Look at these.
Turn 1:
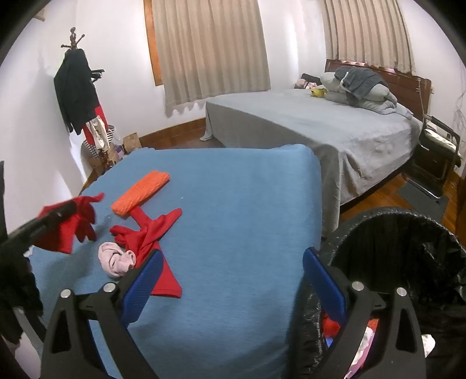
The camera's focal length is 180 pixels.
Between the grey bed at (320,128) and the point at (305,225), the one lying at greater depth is the grey bed at (320,128).
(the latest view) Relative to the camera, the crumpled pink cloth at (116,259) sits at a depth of 178 millimeters.
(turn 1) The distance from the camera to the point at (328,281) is 74 millimeters.
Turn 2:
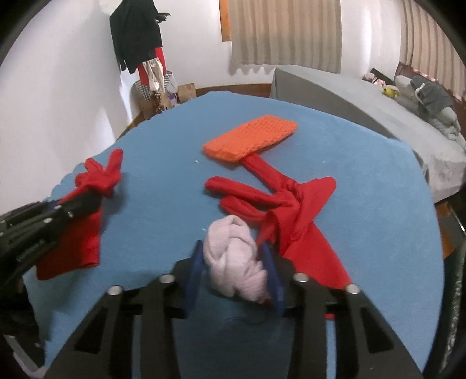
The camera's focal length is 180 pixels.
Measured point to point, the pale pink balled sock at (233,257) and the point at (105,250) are 131 millimeters apart.
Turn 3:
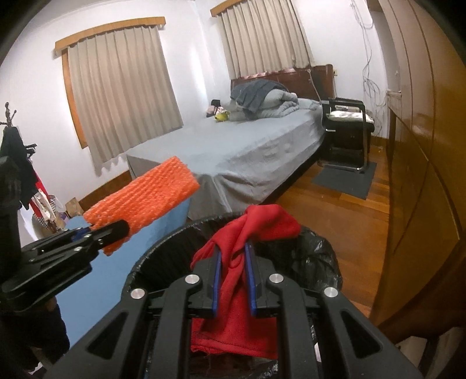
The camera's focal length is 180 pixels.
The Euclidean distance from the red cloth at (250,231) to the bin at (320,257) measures 157 millimeters.
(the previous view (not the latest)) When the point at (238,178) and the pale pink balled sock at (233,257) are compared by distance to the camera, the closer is the pale pink balled sock at (233,257).
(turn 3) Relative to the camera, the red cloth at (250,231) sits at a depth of 125 millimeters.
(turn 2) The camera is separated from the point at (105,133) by 972 millimeters.
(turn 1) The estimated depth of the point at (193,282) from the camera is 181 millimeters.
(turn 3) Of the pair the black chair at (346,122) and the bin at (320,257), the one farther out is the black chair.
